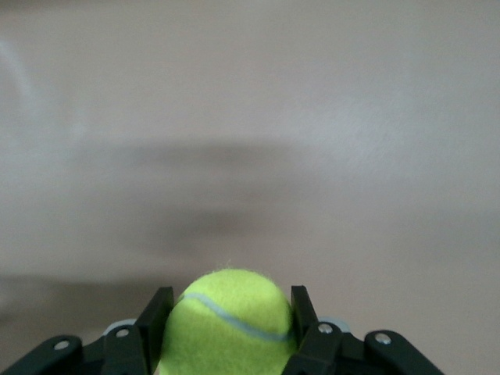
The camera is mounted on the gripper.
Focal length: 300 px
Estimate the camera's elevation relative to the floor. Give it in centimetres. 39.2
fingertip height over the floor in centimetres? 24.0
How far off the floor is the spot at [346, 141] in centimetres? 0.0
